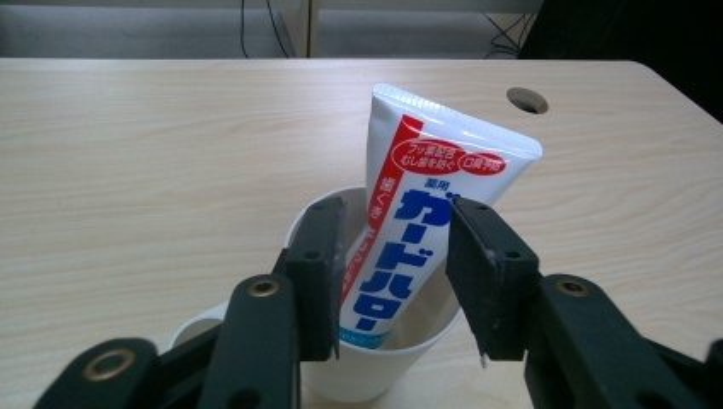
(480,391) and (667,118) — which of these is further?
(667,118)

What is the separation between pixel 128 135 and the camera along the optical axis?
0.963ft

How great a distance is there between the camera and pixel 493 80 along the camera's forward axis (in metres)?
0.433

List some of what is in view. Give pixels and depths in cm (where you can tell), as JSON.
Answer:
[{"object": "white toothpaste tube", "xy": [416, 205], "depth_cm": 11.7}, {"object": "white paper cup", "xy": [375, 372]}]

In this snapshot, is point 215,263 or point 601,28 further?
point 601,28

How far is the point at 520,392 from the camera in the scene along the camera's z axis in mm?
217

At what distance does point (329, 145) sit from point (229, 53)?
1291 millimetres

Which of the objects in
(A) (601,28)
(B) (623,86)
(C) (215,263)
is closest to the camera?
(C) (215,263)

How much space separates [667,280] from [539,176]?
125 millimetres

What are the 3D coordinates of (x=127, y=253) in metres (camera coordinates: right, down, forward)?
(-0.148, 0.031, 0.233)

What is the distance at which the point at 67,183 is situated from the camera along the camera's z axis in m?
0.258

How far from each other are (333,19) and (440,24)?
53.6cm

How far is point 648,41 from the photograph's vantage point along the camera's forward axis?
1107mm

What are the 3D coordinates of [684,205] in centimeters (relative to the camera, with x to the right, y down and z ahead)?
(30.6, 0.1, 34.5)

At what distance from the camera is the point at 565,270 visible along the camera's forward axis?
0.908ft

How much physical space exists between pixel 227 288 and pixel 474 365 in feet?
0.520

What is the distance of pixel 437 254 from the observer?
0.412ft

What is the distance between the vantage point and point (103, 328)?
204mm
